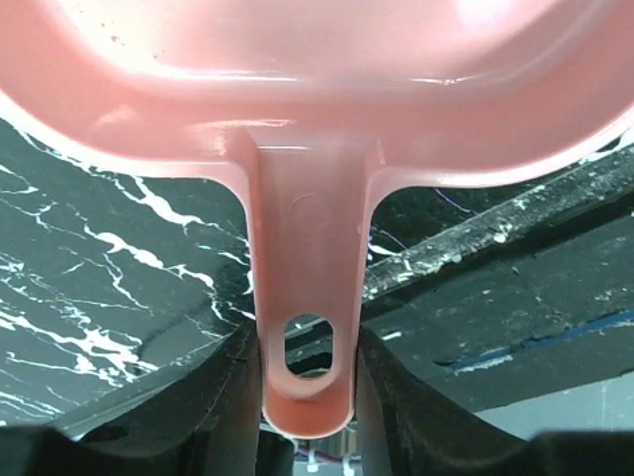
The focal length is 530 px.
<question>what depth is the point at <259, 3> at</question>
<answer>I'd say 0.113 m.</answer>
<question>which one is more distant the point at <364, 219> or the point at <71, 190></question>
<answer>The farther one is the point at <71, 190>.</answer>
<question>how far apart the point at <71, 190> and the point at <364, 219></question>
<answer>I get 0.132 m.</answer>
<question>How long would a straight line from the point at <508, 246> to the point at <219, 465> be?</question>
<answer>Around 0.170 m.</answer>
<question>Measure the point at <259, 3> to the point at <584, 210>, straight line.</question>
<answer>It's about 0.143 m.</answer>
